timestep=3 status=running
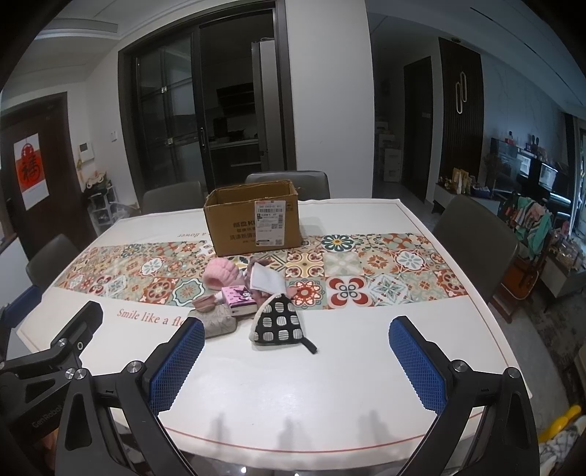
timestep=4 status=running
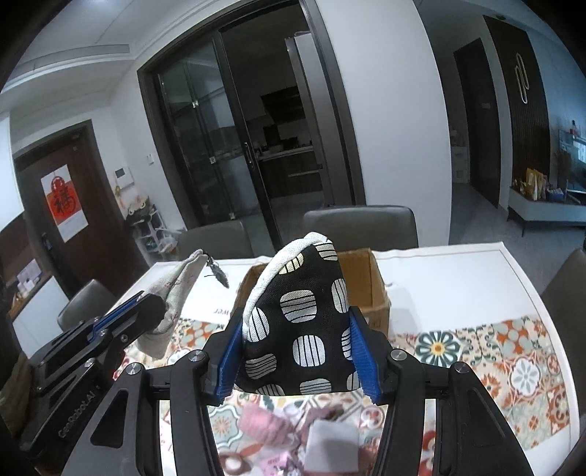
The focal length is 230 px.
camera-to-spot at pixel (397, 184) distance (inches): 49.2
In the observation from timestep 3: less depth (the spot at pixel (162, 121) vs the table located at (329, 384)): table located at (329, 384)
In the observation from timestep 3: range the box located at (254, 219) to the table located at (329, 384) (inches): 15.8
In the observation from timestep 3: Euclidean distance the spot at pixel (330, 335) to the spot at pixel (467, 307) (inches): 12.2
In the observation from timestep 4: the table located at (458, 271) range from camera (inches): 18.2
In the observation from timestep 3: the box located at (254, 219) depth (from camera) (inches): 21.4
